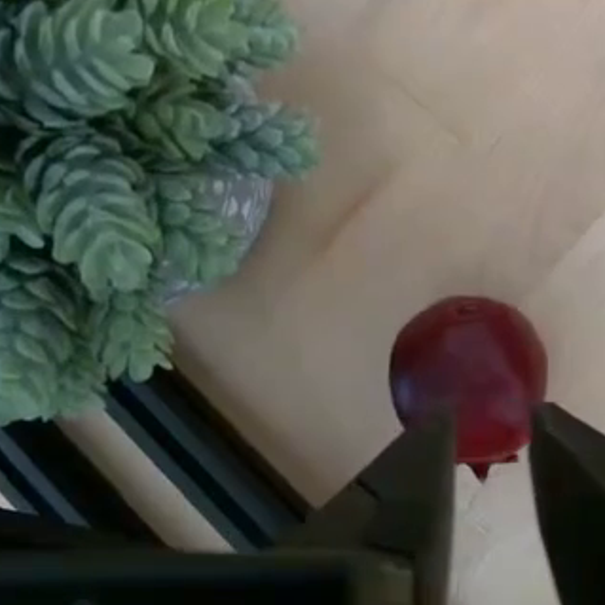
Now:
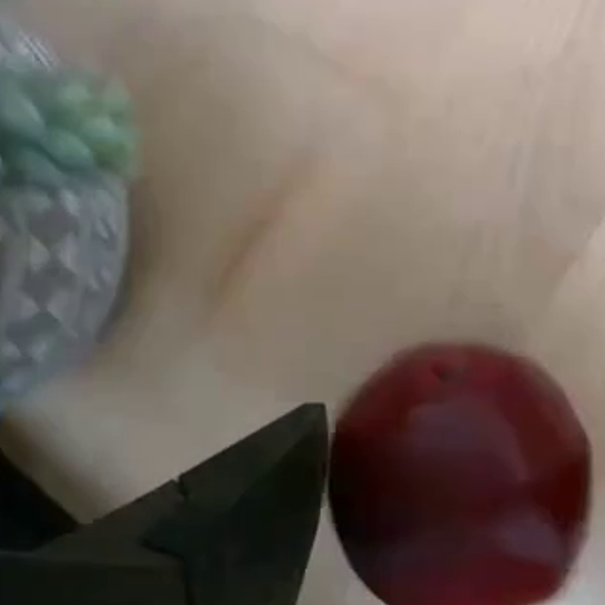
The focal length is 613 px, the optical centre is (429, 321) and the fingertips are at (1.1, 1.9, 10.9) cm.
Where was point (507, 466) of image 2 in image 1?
[497, 370]
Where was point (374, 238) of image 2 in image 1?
[431, 225]
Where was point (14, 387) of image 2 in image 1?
[192, 290]
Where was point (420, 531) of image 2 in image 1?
[442, 398]
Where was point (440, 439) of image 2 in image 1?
[460, 349]
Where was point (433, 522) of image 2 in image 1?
[450, 394]
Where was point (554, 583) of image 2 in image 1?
[517, 440]
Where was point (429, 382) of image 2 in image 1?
[458, 317]
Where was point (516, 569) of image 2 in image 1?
[496, 428]
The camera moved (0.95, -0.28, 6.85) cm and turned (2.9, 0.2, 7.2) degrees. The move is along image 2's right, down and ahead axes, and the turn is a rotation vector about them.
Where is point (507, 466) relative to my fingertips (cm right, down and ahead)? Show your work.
Same point in image 1: (497, 370)
Lens distortion: small
Corrected for the turn = (497, 370) rotated by (-2.9, -0.2, -7.2) degrees = (503, 392)
Parallax in y = 392 − 466 = -74 px
Pixels from centre = 392 − 321 = 71 px
Depth = (focal length × move down − pixels from centre × move ahead) ÷ parallax = (613 × (-0.28) − 71 × 6.85) ÷ (-74) = (-171.64 − 486.35) ÷ (-74) = -657.99 ÷ (-74) = 8.9 cm
Right of the camera = (x − centre x) × depth ÷ focal length = (507 − 429) × 8.9 ÷ 613 = 1.1 cm
Down from the camera = (y − centre y) × depth ÷ focal length = (466 − 321) × 8.9 ÷ 613 = 2.1 cm
Offset = (right, down, depth) − fingertips = (1.1, 2.1, 8.9) − (1.1, 1.9, 10.9) = (0.0, 0.2, -2.0) cm
Between the fingers? yes
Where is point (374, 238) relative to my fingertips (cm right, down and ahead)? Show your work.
Same point in image 1: (431, 225)
Lens distortion: small
Corrected for the turn = (431, 225) rotated by (-2.9, -0.2, -7.2) degrees = (419, 257)
Parallax in x = 419 − 374 = 45 px
Pixels from centre = 419 − 429 = -10 px
Depth = (focal length × move right − pixels from centre × move ahead) ÷ parallax = (613 × 0.95 − (-10) × 6.85) ÷ 45 = (582.35 − (-68.5)) ÷ 45 = 650.85 ÷ 45 = 14.5 cm
Right of the camera = (x − centre x) × depth ÷ focal length = (374 − 429) × 14.5 ÷ 613 = -1.3 cm
Down from the camera = (y − centre y) × depth ÷ focal length = (238 − 321) × 14.5 ÷ 613 = -2.0 cm
Offset = (right, down, depth) − fingertips = (-1.3, -2.0, 14.5) − (1.1, 1.9, 10.9) = (-2.4, -3.9, 3.6) cm
Between the fingers? no
